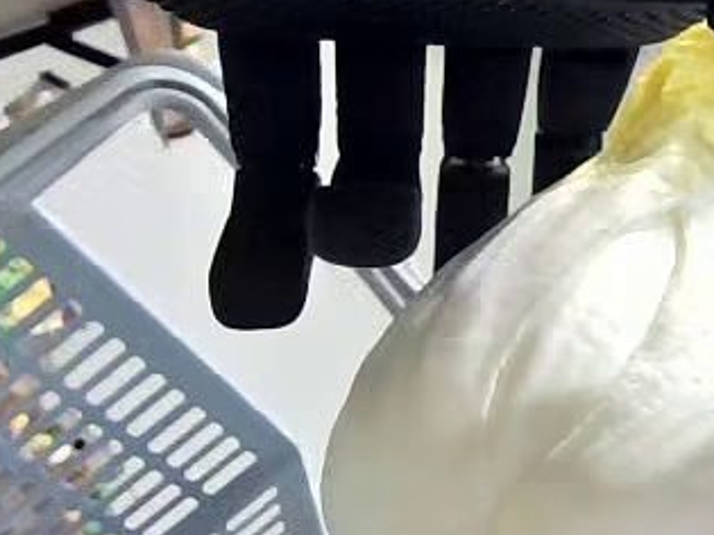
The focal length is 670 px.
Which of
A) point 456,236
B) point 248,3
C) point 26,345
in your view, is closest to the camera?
point 248,3

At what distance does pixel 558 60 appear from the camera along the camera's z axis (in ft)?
0.40

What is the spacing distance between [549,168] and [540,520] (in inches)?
3.01

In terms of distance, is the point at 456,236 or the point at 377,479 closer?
the point at 377,479

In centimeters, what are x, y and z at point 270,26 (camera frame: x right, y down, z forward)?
(-1.2, -3.3, 9.2)

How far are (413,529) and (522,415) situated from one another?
0.02 metres

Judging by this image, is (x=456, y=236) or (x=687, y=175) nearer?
(x=687, y=175)

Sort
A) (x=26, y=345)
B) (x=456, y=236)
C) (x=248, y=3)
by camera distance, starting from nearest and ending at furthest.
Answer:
1. (x=248, y=3)
2. (x=456, y=236)
3. (x=26, y=345)

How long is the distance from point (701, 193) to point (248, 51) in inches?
3.31

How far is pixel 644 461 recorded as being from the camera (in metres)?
0.08

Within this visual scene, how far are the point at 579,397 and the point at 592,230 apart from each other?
26mm

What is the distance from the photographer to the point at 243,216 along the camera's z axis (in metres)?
0.14

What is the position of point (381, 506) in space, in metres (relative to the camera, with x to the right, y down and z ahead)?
(0.004, 0.032, 0.096)

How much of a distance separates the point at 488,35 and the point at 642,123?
41mm

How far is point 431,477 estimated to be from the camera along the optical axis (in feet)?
0.30

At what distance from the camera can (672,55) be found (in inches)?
4.92

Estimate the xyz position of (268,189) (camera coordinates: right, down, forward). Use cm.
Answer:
(-1.8, -1.6, 14.3)

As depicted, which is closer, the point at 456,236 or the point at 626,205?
the point at 626,205

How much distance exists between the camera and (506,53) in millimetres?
121

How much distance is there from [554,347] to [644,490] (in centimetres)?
2.0

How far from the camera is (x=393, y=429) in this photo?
0.313 feet

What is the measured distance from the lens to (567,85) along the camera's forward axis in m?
0.12

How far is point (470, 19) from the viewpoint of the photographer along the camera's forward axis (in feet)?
0.29
